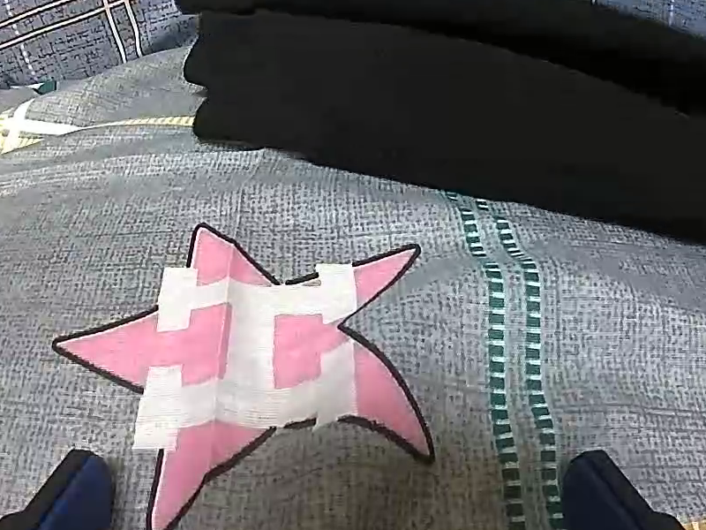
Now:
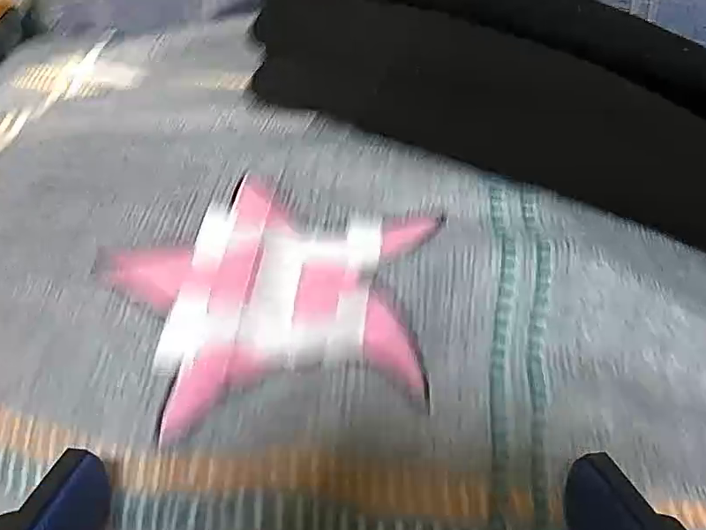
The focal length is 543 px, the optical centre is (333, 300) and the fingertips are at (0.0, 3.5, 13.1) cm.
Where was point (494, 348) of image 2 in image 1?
[492, 382]
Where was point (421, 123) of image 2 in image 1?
[379, 147]
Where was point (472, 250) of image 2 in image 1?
[454, 280]
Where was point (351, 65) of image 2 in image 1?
[297, 93]
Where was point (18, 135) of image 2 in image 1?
out of view
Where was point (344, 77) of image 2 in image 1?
[293, 105]
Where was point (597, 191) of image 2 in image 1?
[572, 198]
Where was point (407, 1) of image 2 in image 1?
[350, 15]
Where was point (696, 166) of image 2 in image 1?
[669, 158]
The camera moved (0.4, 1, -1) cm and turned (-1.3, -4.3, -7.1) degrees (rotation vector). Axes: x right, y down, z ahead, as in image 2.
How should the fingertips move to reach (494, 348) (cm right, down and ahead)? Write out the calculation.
In image 1: (492, 382)
Lens distortion: small
Corrected for the turn = (492, 382) rotated by (1.3, 4.3, 7.1) degrees = (526, 393)
Shift in y = 393 - 348 = 45 px
Pixels from centre = 393 - 300 = 93 px
Depth = (focal length * move down - pixels from centre * move ahead) / shift = (543 * 1 - 93 * (-1)) / 45 = (543 - (-93)) / 45 = 636 / 45 = 14.1 cm
Right of the camera = (x - centre x) * depth / focal length = (494 - 333) * 14.1 / 543 = 4.2 cm
Down from the camera = (y - centre y) * depth / focal length = (348 - 300) * 14.1 / 543 = 1.2 cm
Offset = (right, down, depth) - fingertips = (4.2, 1.2, 14.1) - (0.0, 3.5, 13.1) = (4.2, -2.3, 1.0) cm
Would closing now pinch that exact spot? no
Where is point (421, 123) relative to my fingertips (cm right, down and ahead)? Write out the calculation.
In image 1: (379, 147)
Lens distortion: too large to triangulate
Estimated depth: about 19.4 cm
Right of the camera: about 3.3 cm
Down from the camera: about -6.6 cm
Offset = (right, down, depth) - fingertips = (3.3, -6.6, 19.4) - (0.0, 3.5, 13.1) = (3.3, -10.1, 6.3) cm
Would closing now pinch that exact spot? no
